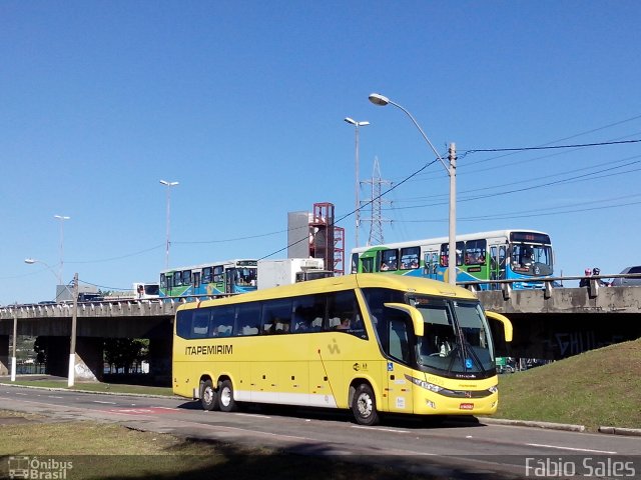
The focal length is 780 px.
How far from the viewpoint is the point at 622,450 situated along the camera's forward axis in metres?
13.2

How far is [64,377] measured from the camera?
7900 centimetres

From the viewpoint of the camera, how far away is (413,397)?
17.1m

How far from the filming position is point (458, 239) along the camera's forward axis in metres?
38.0

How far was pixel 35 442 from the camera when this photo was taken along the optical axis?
45.7 ft

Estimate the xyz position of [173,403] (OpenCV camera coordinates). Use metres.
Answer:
(-5.59, 6.23, 29.72)

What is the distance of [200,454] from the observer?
11930 mm

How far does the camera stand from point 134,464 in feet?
35.7

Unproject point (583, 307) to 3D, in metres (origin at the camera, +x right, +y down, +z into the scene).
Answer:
(8.66, 2.23, 25.70)

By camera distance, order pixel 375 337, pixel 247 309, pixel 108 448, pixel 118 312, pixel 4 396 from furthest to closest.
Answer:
pixel 118 312 > pixel 4 396 > pixel 247 309 > pixel 375 337 > pixel 108 448

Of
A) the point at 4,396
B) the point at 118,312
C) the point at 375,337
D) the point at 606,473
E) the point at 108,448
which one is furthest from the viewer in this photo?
the point at 118,312

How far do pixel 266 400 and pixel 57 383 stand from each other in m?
38.8

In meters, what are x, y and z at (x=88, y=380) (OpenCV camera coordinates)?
(-20.25, 12.29, 68.19)

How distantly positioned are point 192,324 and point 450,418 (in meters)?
9.90

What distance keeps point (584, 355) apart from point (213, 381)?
37.4 ft

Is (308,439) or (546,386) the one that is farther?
(546,386)

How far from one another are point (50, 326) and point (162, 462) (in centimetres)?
6282

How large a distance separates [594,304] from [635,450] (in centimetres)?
1272

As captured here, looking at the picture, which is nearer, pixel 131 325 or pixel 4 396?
pixel 4 396

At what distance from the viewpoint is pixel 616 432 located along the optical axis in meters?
16.4

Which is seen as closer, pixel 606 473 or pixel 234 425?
pixel 606 473

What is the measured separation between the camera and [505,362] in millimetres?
56469

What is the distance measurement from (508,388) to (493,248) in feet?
47.7
